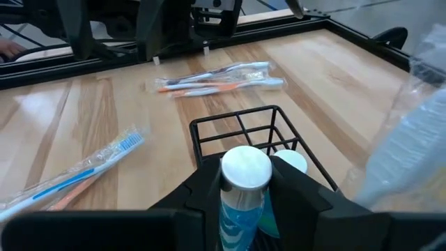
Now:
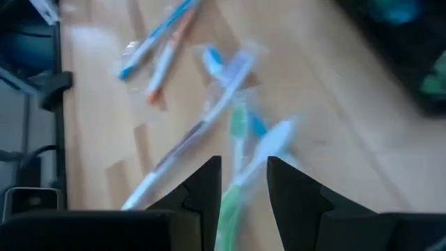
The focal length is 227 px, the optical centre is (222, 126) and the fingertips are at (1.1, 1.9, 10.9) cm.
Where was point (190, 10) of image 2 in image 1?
[86, 182]
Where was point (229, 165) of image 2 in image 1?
out of view
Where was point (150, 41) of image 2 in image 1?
[30, 202]
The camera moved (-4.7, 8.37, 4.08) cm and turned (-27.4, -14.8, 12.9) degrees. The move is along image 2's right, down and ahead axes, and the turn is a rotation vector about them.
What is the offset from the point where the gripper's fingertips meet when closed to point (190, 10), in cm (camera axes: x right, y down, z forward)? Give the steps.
Match in image 1: (86, 182)
Lens distortion: small
Without the rotation = (86, 182) rotated by (27.4, 14.8, -12.9) degrees = (161, 91)
Disparity in y = 91 - 10 = 81 px
Pixels from centre = 91 - 126 = -35 px
Depth = (focal length × move down - pixels from centre × move ahead) / disparity = (227 × 8.37 - (-35) × 4.08) / 81 = (1899.99 - (-142.8)) / 81 = 2042.79 / 81 = 25.2 cm
Right of the camera = (x - centre x) × depth / focal length = (190 - 222) × 25.2 / 227 = -3.6 cm
Down from the camera = (y - centre y) × depth / focal length = (10 - 126) × 25.2 / 227 = -12.9 cm
Offset = (right, down, depth) - fingertips = (-3.6, -12.9, 25.2) - (1.1, 1.9, 10.9) = (-4.7, -14.8, 14.3) cm
If I closed now, would that point be between the fingertips? no
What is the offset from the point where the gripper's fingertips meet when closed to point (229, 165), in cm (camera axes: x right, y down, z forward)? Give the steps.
Match in image 1: out of view, so can't triangulate
Depth by eye ≈ 18.4 cm
Right of the camera = (x - centre x) × depth / focal length = (229 - 222) × 18.4 / 227 = 0.6 cm
Down from the camera = (y - centre y) × depth / focal length = (165 - 126) × 18.4 / 227 = 3.2 cm
Offset = (right, down, depth) - fingertips = (0.6, 3.2, 18.4) - (1.1, 1.9, 10.9) = (-0.5, 1.3, 7.5) cm
If I closed now, would that point be between the fingertips? no
